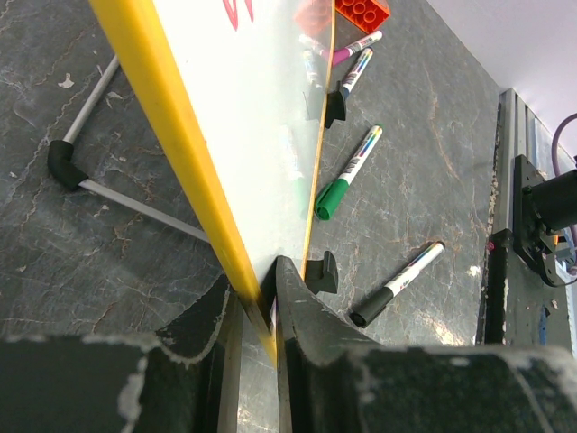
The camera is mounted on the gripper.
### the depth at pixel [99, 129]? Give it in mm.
206 millimeters

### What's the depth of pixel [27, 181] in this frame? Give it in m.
0.174 meters

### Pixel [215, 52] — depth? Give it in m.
0.069 meters

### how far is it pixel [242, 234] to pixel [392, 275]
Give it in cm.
23.7 centimeters

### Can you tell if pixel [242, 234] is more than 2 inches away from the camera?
yes

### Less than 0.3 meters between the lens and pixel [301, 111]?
yes

